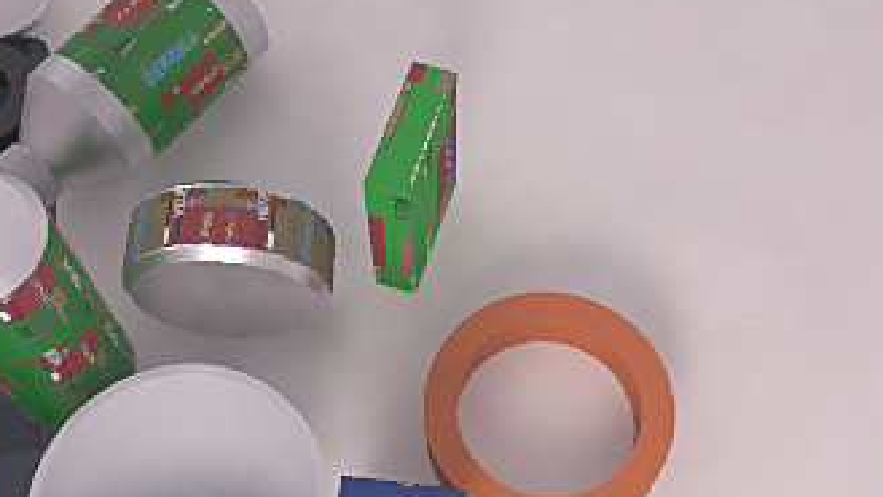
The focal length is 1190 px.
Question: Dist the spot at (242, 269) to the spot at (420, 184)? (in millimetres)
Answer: 76

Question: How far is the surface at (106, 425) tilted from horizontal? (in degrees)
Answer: 65

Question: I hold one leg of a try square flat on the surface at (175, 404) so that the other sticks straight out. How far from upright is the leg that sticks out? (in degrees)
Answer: 62

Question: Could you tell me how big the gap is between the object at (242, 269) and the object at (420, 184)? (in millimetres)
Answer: 15

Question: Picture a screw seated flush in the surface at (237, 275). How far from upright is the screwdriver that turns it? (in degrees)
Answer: 89

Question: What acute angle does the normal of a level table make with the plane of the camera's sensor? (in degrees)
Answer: 63

